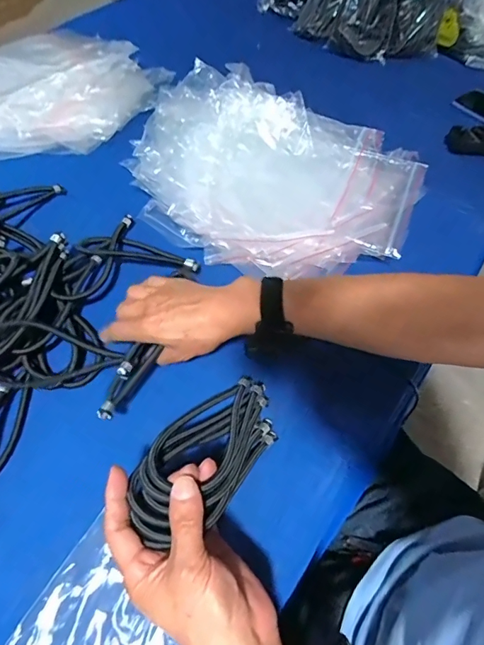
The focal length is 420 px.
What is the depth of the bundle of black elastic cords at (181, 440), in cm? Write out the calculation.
Edges: (260, 382), (144, 545)
True size ≈ 18.4 cm
Apparent size = √((260 - 144)² + (545 - 382)²) = 200 px
Distance from the camera = focal length × true size / apparent size = 420 × 18.4 / 200 = 38.6 cm
